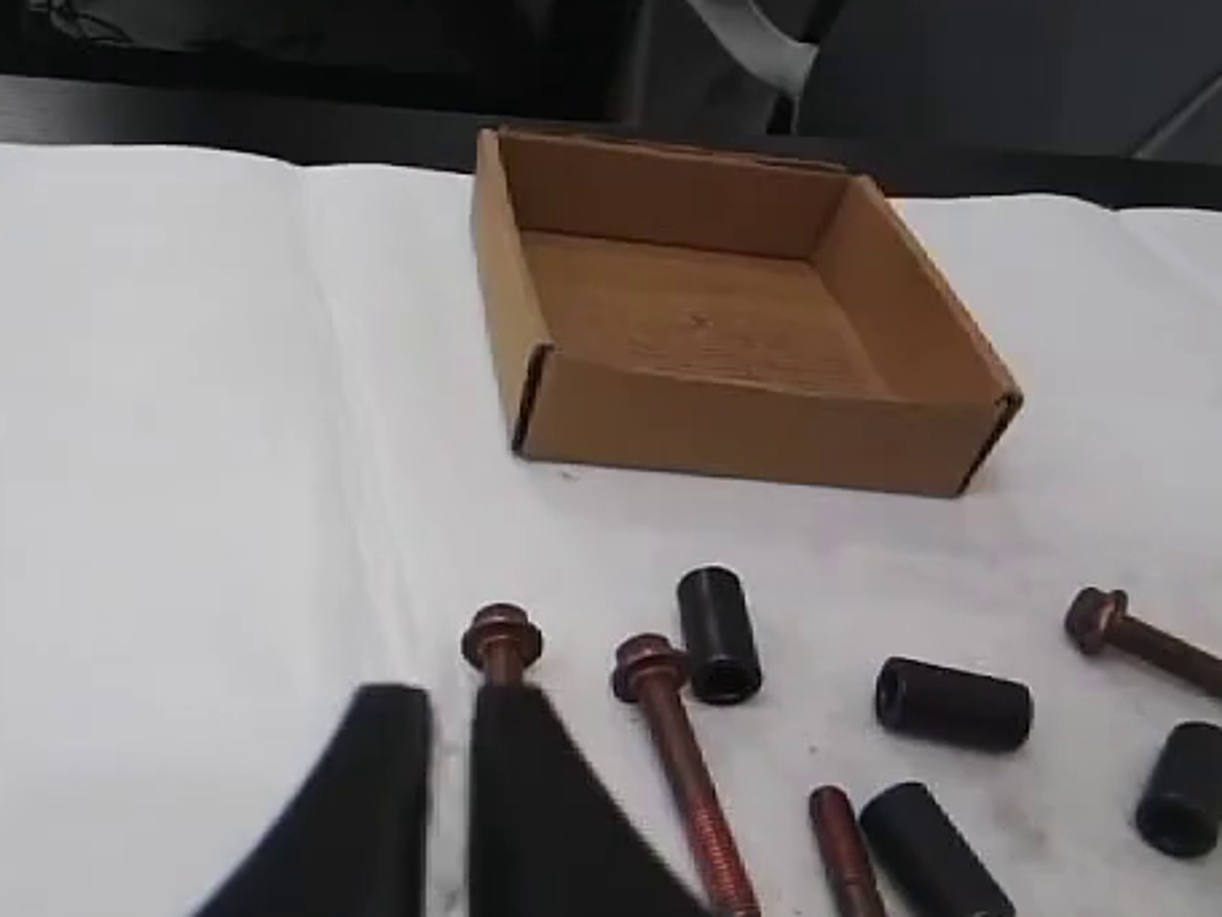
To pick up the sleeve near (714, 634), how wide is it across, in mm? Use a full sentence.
The sleeve near (714, 634) is roughly 17 millimeters across.
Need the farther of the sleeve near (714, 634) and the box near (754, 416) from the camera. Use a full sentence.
Of the sleeve near (714, 634) and the box near (754, 416), the one farther from the camera is the box.
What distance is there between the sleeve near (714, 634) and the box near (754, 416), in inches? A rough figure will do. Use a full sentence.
Measured point to point, the sleeve near (714, 634) and the box near (754, 416) are 3 inches apart.
